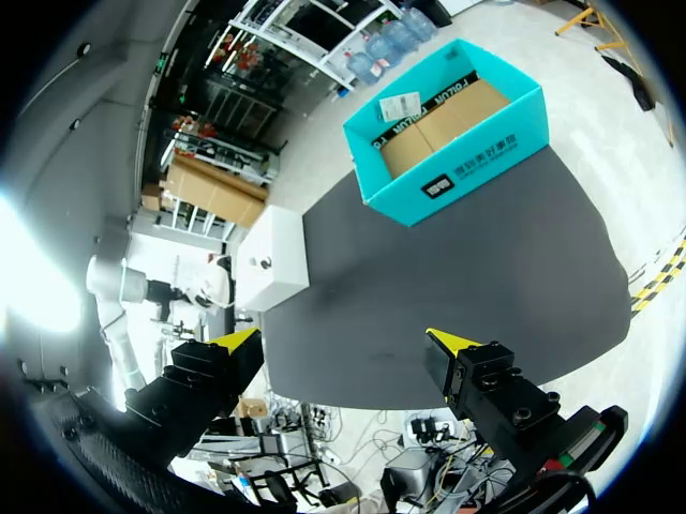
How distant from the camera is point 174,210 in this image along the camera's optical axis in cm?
412.4

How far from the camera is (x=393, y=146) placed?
58.4 cm

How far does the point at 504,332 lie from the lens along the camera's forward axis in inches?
12.31

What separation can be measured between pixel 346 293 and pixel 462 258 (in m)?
0.331

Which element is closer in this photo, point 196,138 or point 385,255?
point 385,255

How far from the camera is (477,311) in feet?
1.188

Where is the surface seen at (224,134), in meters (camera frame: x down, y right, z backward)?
(-1.967, -1.997, -3.027)

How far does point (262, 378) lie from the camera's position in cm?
250.3

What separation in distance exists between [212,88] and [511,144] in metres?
5.245

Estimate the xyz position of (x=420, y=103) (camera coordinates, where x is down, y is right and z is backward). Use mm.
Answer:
(-395, 201, -482)

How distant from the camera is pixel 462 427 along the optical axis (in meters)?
0.746

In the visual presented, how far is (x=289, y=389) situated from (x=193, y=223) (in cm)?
529.0

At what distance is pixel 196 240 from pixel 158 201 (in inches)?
55.57

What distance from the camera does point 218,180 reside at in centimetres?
306.3

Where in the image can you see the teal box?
[450, 139]

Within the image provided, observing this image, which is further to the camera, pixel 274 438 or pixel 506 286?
pixel 274 438

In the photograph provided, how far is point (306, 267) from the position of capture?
791mm
